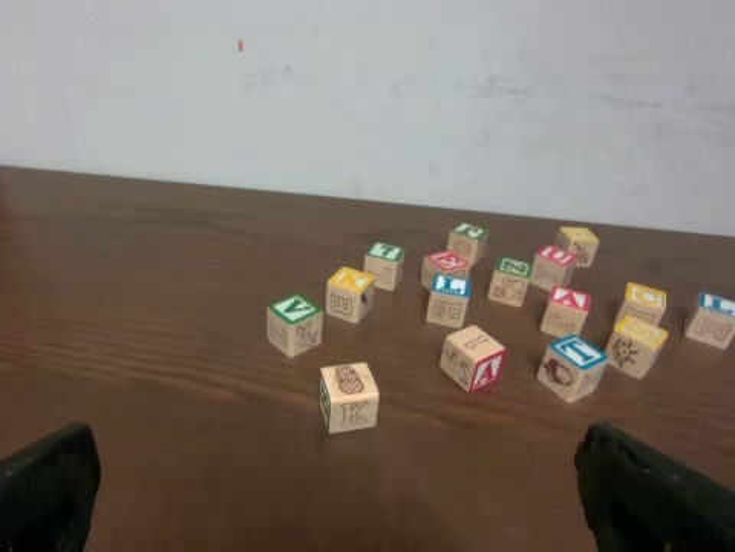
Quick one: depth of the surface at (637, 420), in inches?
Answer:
approx. 13.4 inches
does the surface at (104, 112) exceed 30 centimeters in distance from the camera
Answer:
yes
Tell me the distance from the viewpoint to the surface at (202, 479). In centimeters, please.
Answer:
approx. 26.7 centimeters
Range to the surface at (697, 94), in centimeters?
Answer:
approx. 54.3 centimeters
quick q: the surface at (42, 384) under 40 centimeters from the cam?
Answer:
yes
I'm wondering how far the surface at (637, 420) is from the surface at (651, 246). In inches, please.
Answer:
approx. 11.9 inches
